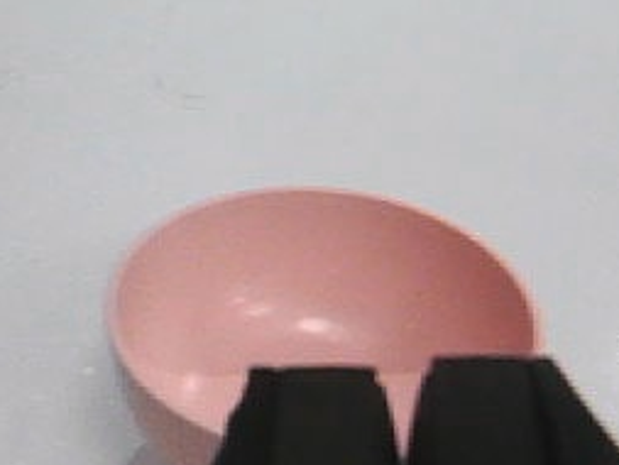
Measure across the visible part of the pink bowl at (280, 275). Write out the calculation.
Actual span ≈ 13.4 cm
Opposite edges: (108, 316), (532, 310)
Apparent span = √((532 − 108)² + (316 − 310)²) = 424 px
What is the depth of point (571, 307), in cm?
49.0
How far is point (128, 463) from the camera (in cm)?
38.3
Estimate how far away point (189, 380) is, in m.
0.395
